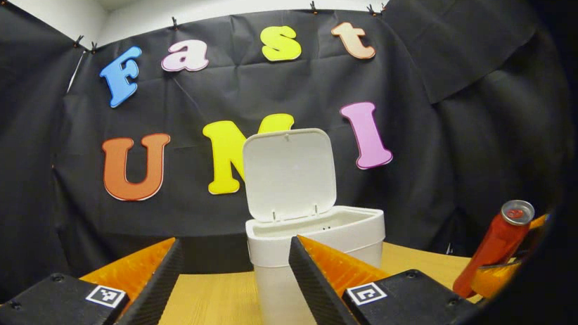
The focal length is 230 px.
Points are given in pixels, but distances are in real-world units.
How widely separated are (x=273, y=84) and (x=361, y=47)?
19.85 inches

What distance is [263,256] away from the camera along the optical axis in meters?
0.253

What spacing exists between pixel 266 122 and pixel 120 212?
0.658 m

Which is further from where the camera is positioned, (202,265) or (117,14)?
(117,14)

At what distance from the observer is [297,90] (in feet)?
2.867

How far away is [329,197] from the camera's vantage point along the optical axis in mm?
440

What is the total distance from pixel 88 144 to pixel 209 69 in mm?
614

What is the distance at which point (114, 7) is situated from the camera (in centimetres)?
96.9

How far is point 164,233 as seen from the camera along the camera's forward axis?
2.091ft

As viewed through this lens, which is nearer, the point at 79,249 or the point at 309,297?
the point at 309,297

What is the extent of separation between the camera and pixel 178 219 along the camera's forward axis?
2.176 feet

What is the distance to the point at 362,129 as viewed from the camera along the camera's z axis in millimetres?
796

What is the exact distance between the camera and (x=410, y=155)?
740mm

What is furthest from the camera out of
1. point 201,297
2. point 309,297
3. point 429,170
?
point 429,170

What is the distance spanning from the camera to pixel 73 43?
22.05 inches

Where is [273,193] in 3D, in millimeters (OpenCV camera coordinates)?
(-27, 67, 422)

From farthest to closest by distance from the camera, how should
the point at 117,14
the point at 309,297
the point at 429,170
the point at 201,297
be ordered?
1. the point at 117,14
2. the point at 429,170
3. the point at 201,297
4. the point at 309,297

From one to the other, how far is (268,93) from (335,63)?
351 millimetres

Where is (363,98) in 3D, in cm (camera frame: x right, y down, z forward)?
(31.2, -28.0, 83.7)

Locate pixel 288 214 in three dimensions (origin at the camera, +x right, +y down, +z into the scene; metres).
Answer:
(0.002, 0.113, 0.424)

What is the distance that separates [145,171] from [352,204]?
73.1cm

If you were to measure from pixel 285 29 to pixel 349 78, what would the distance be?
1.423 feet

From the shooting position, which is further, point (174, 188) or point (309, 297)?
point (174, 188)
